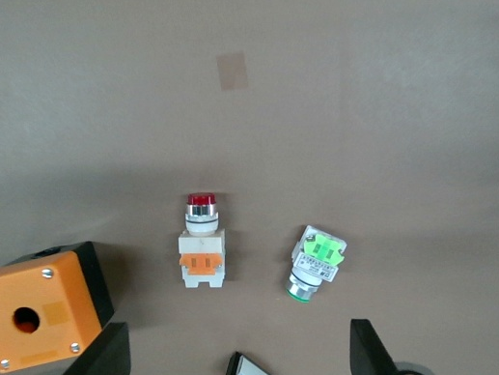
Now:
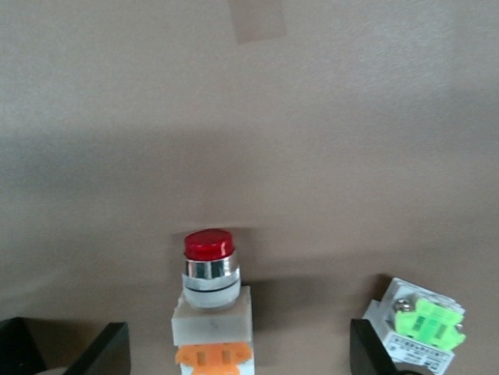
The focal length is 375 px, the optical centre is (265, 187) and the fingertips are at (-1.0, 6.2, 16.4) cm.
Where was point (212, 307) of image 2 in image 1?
[201, 232]
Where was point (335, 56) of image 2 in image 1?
[275, 98]
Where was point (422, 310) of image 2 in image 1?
[318, 240]
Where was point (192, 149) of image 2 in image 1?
[195, 147]
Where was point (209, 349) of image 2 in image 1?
[198, 257]
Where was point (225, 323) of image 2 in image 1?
[208, 242]
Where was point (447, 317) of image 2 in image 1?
[333, 245]
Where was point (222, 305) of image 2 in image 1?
[207, 232]
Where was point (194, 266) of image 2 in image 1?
[192, 208]
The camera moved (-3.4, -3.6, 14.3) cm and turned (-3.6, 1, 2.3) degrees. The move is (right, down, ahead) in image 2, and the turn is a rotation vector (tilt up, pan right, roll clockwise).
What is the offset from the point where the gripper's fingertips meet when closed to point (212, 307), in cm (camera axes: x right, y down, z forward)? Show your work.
Same point in image 1: (201, 232)
Lens distortion: small
With the camera's turn undone = (201, 232) rotated by (3.6, -1, -2.3) degrees = (196, 211)
Disparity in y = 211 - 307 = -96 px
Pixels from centre = 211 - 187 = 24 px
Depth = (focal length × move down - pixels from centre × move ahead) / disparity = (375 × (-3.6) - 24 × 14.3) / (-96) = (-1350 - 343.2) / (-96) = -1693.2 / (-96) = 17.6 cm
Right of the camera = (x - centre x) × depth / focal length = (212 - 265) × 17.6 / 375 = -2.5 cm
Down from the camera = (y - centre y) × depth / focal length = (307 - 187) × 17.6 / 375 = 5.6 cm
Offset = (right, down, depth) - fingertips = (-2.5, 5.6, 17.6) - (-1.0, 6.2, 16.4) = (-1.5, -0.6, 1.2) cm
Is that point where the fingertips would close? maybe
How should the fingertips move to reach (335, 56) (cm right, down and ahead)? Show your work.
Same point in image 1: (275, 98)
Lens distortion: small
With the camera's turn undone = (275, 98) rotated by (3.6, -1, -2.3) degrees = (264, 73)
Disparity in x = 264 - 335 = -71 px
Pixels from centre = 264 - 265 = -1 px
Depth = (focal length × move right - pixels from centre × move ahead) / disparity = (375 × (-3.4) - (-1) × 14.3) / (-71) = (-1275 - (-14.3)) / (-71) = -1260.7 / (-71) = 17.8 cm
Right of the camera = (x - centre x) × depth / focal length = (335 - 265) × 17.8 / 375 = 3.3 cm
Down from the camera = (y - centre y) × depth / focal length = (56 - 187) × 17.8 / 375 = -6.2 cm
Offset = (right, down, depth) - fingertips = (3.3, -6.2, 17.8) - (-1.0, 6.2, 16.4) = (4.3, -12.4, 1.4) cm
Is that point where the fingertips would close? no
